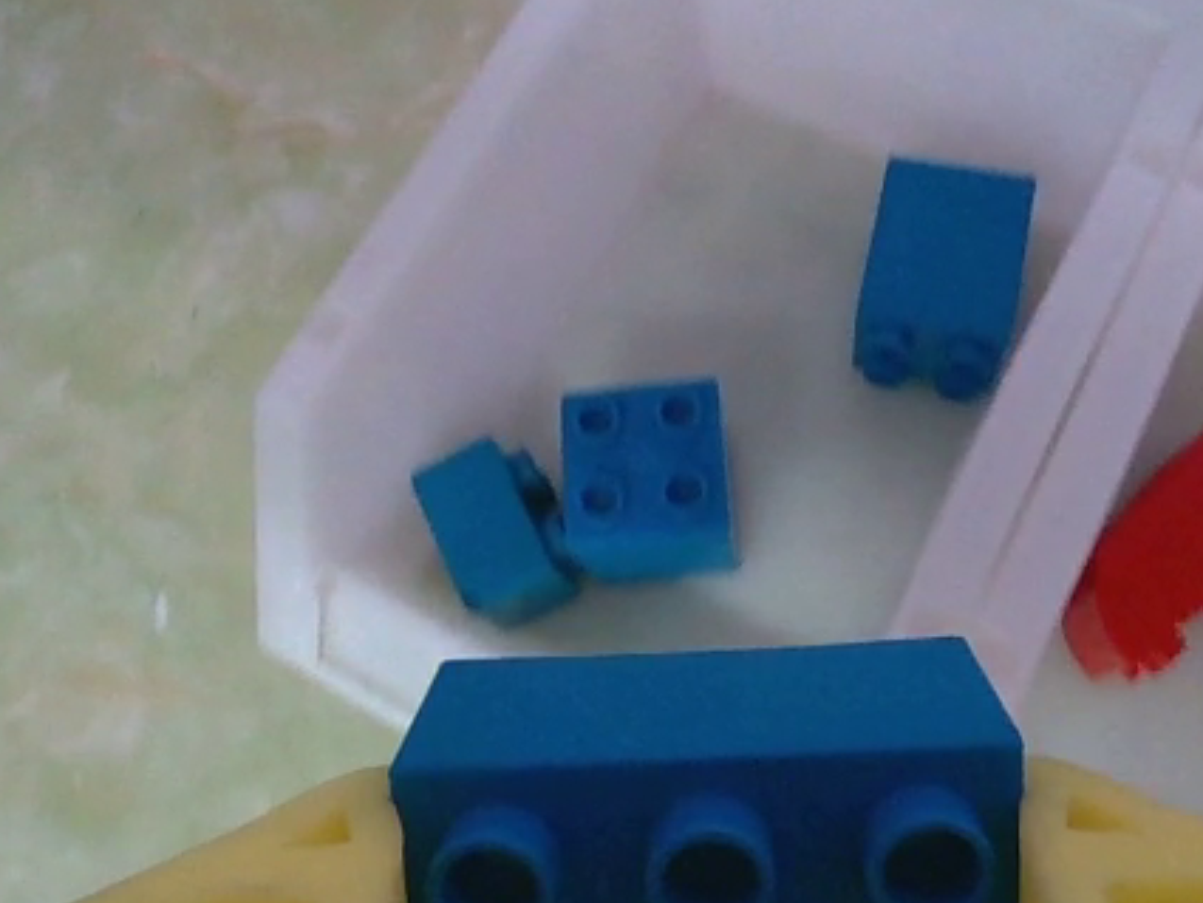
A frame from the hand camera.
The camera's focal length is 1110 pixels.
The blue lego at (692, 861) stays put; to reach it, must the blue brick at (646, 482) move farther from the camera or closer to it?
closer
In the image, to move the blue brick at (646, 482) to the blue lego at (692, 861), is the direction down or up?
down
From what you can see, is the blue brick at (646, 482) too wide to fit between fingers opened to 0.02 meters? Yes or no?
yes
